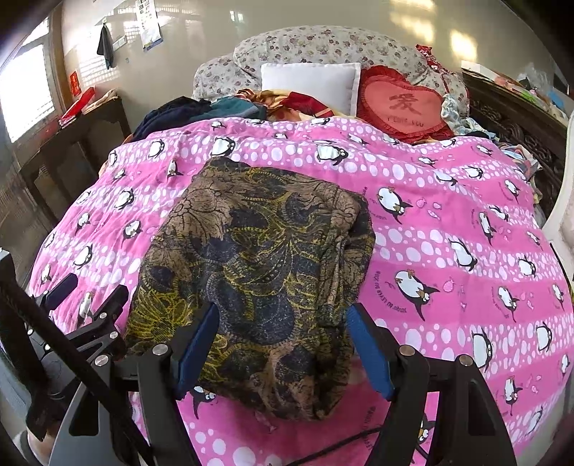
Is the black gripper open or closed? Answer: Open
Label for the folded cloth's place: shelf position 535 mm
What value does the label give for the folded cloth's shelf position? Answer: 535 mm
Find the real distance, not the image one, between the point at (252, 349) and the white pillow located at (312, 84). Answer: 85.7 cm
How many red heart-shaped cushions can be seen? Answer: One
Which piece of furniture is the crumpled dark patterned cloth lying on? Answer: Bed
